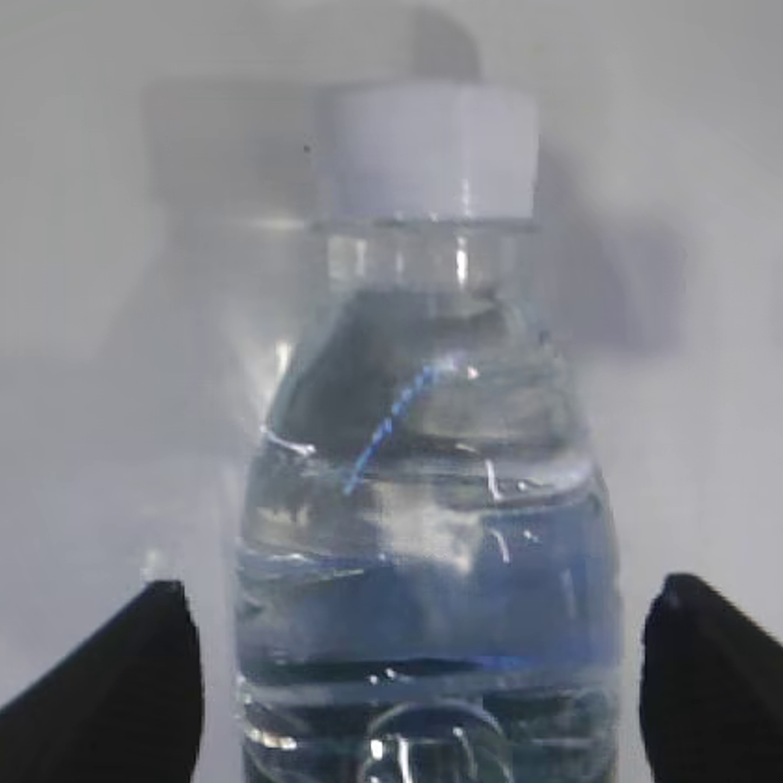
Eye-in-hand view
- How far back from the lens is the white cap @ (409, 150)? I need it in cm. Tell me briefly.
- The white cap @ (409, 150) appears at a camera distance of 15.9 cm.
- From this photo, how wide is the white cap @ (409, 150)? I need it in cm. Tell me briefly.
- The real-world width of the white cap @ (409, 150) is close to 2.3 cm.
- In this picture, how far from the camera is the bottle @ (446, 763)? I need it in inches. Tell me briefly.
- In camera coordinates, the bottle @ (446, 763) has a depth of 5.0 in.
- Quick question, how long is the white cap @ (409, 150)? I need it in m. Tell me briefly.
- Taking its longest dimension, the white cap @ (409, 150) measures about 0.038 m.
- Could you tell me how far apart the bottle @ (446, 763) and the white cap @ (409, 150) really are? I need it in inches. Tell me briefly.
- Straight-line distance, the bottle @ (446, 763) to the white cap @ (409, 150): 3.9 in.
